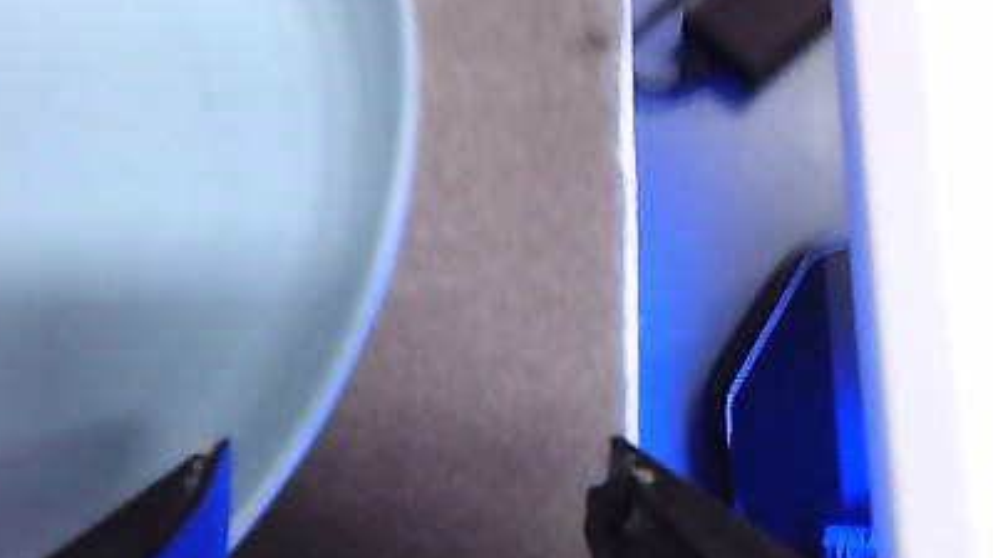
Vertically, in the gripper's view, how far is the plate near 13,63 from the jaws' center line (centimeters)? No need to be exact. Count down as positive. -3
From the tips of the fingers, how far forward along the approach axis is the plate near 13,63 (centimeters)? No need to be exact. 11
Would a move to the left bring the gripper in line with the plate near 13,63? yes
